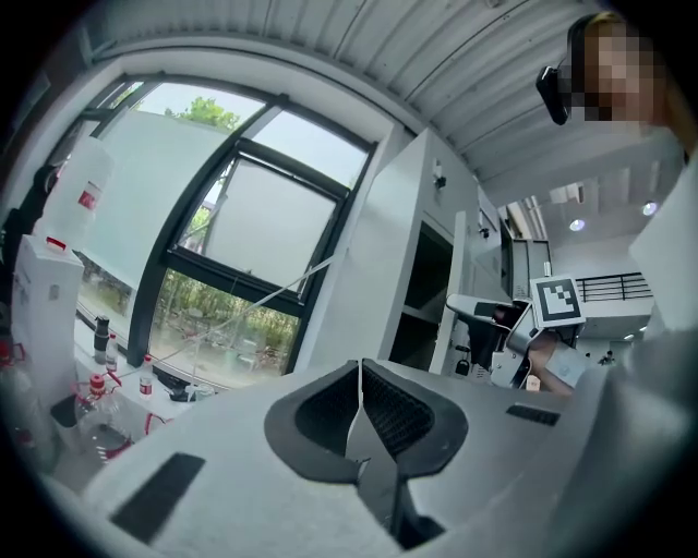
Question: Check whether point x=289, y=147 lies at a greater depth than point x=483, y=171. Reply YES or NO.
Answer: NO

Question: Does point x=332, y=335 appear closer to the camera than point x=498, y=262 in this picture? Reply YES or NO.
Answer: YES

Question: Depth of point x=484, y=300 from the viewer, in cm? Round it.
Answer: Depth: 19cm.

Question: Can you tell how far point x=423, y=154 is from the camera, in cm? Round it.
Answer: Roughly 44cm.

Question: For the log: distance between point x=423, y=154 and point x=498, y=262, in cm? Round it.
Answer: Approximately 58cm.

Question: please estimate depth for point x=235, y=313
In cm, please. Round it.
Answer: Point x=235, y=313 sits about 80cm away.

